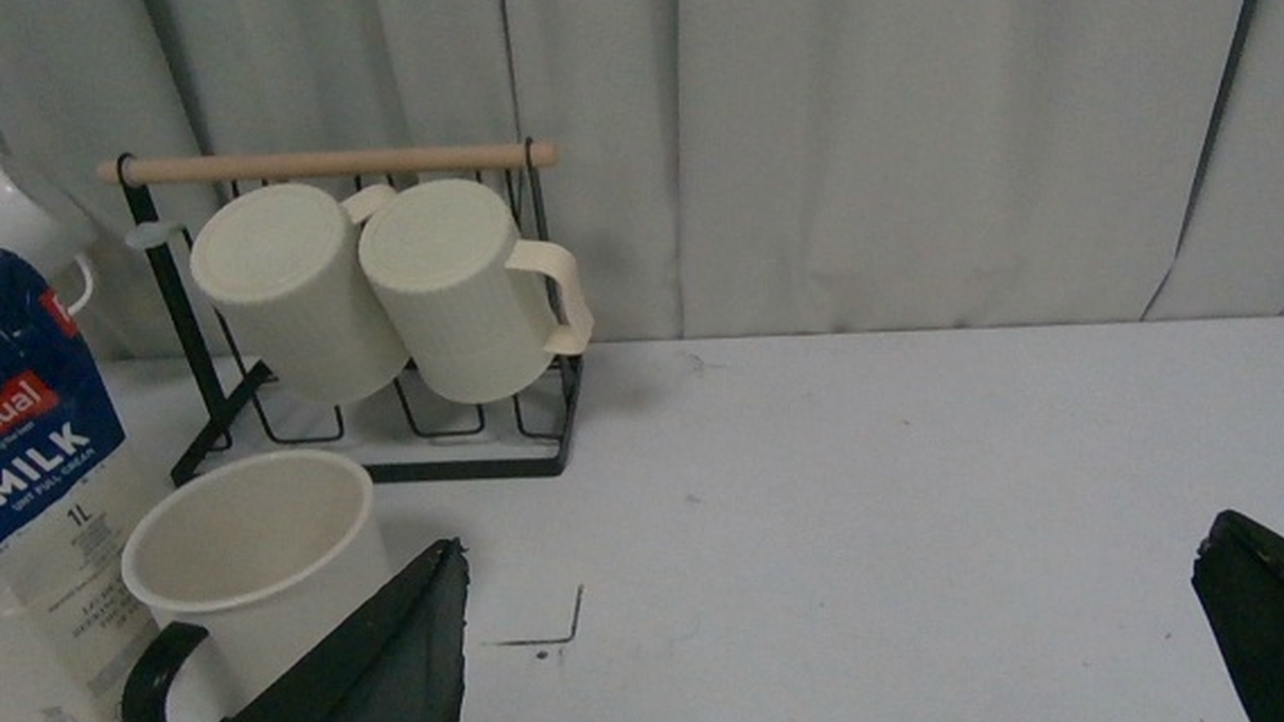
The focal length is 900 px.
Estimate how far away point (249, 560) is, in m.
0.402
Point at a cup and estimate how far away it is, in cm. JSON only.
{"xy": [454, 274], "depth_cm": 41.8}
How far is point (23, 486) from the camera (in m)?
0.321
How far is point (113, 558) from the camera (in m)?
0.360
